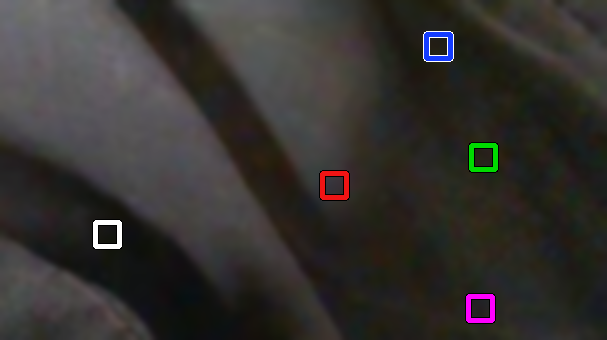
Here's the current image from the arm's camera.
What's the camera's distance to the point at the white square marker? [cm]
Its depth is about 12.1 cm.

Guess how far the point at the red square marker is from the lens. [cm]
The point at the red square marker sits about 13.9 cm away.

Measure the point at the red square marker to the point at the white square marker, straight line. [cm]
Best guess: 4.1 cm.

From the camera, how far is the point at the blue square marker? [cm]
Somewhere near 14.5 cm.

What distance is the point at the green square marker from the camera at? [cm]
Approximately 14.6 cm.

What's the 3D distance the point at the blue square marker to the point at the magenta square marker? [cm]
Around 4.7 cm, point to point.

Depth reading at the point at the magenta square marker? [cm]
Estimated at 14.3 cm.

